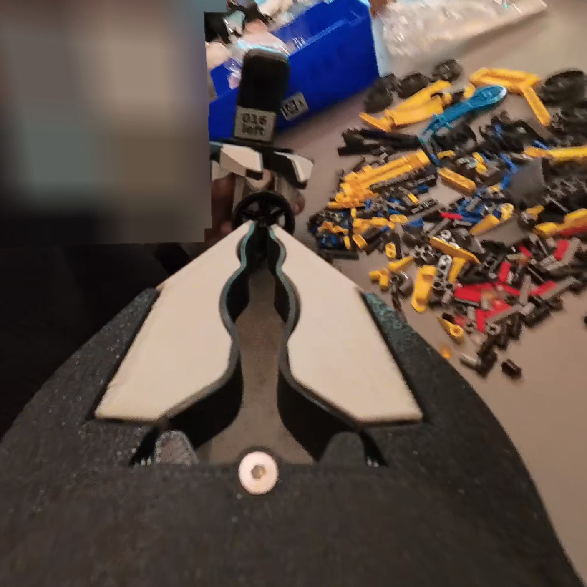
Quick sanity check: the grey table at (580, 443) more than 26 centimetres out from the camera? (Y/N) N
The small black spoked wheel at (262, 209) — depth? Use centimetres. approximately 15.3 centimetres
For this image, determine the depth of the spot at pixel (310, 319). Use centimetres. approximately 8.8 centimetres
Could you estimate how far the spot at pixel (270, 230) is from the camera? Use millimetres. approximately 125 millimetres
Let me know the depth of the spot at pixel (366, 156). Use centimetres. approximately 40.4 centimetres
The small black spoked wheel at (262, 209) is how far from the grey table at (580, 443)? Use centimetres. approximately 19.5 centimetres
